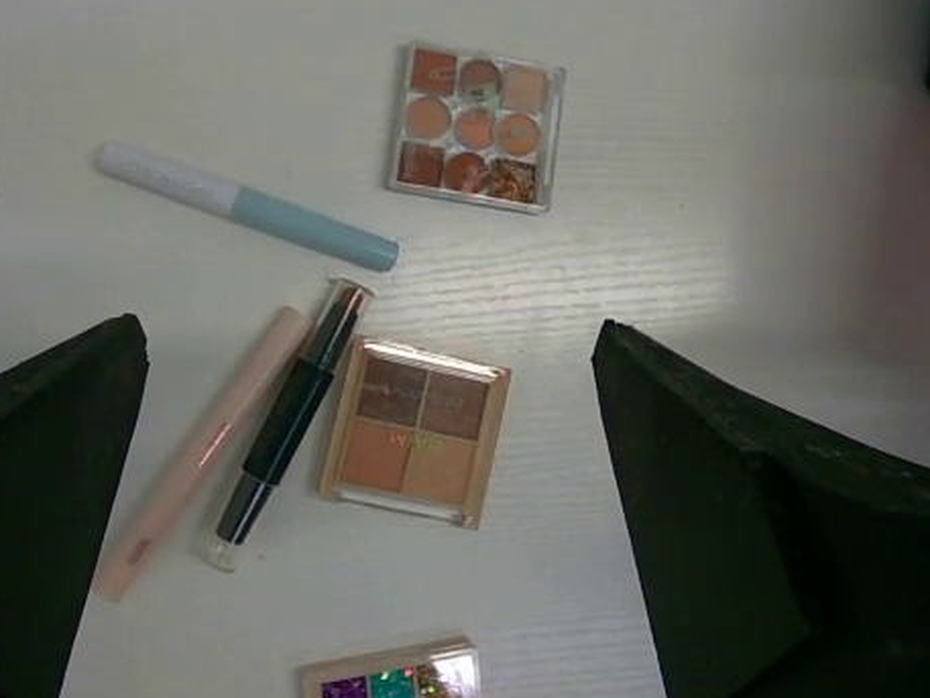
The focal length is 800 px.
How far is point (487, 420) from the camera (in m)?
0.33
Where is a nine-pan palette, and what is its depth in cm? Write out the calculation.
Position in the image: (475, 133)
Edge pixels: (398, 115), (556, 141)
Apparent size = sqrt((556 - 398)**2 + (141 - 115)**2) = 160 px
Actual size ~ 7.1 cm
Depth = focal length * actual size / apparent size = 800 * 7.1 / 160 = 35.5 cm
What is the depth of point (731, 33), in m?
0.38
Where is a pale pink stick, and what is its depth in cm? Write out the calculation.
Position in the image: (277, 349)
Edge pixels: (100, 595), (301, 313)
Apparent size = sqrt((301 - 100)**2 + (595 - 313)**2) = 346 px
Actual size ~ 13.1 cm
Depth = focal length * actual size / apparent size = 800 * 13.1 / 346 = 30.3 cm
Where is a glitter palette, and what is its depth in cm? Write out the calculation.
Position in the image: (422, 684)
Edge pixels: (304, 680), (479, 680)
Apparent size = 479 - 304 = 175 px
Actual size ~ 7.1 cm
Depth = focal length * actual size / apparent size = 800 * 7.1 / 175 = 32.5 cm
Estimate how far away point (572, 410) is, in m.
0.34
